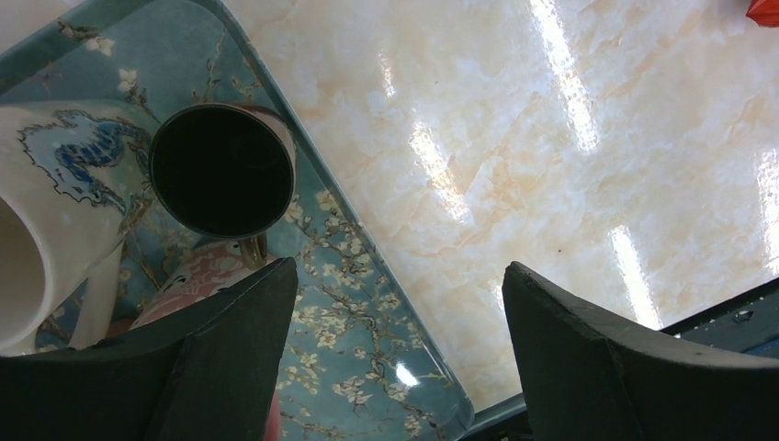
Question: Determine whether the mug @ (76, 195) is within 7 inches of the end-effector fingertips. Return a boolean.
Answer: true

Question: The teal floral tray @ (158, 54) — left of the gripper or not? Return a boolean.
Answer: true

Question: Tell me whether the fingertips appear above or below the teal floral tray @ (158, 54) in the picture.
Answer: below

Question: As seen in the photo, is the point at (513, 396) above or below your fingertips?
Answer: below

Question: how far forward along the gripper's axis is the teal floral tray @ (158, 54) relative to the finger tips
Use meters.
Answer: 0.151

